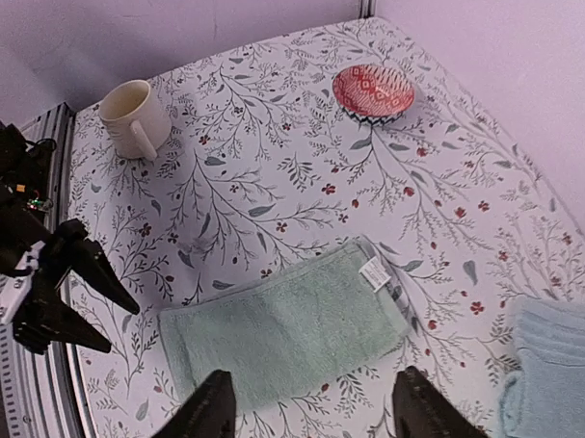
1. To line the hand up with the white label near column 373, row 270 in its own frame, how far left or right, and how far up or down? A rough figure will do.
right: 72 mm and down: 123 mm
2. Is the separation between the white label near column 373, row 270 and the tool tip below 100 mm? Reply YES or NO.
NO
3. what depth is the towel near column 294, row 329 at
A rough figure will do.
336 mm
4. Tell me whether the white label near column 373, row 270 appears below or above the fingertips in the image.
above
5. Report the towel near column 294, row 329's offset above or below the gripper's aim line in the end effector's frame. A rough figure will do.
down: 165 mm
